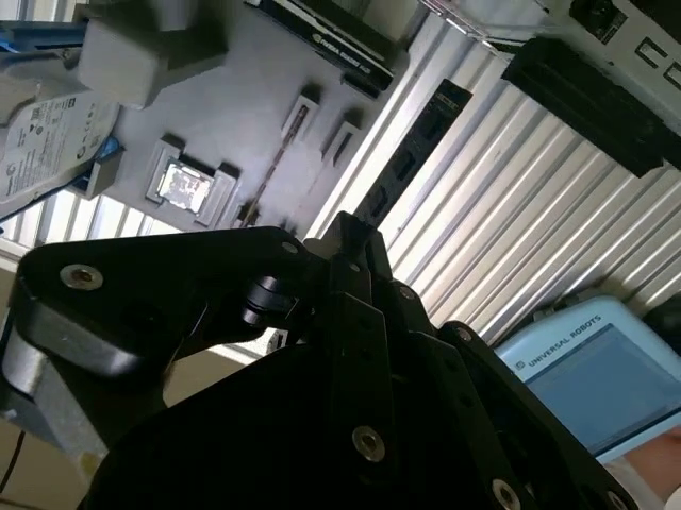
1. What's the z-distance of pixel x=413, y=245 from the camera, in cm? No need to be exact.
Approx. 38 cm
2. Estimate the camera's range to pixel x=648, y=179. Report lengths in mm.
Approx. 346 mm
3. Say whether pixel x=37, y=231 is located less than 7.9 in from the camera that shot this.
Nope
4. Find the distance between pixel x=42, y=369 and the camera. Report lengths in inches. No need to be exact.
Approx. 3 in
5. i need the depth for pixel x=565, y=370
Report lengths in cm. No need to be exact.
Approx. 41 cm
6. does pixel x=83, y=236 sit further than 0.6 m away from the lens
Nope
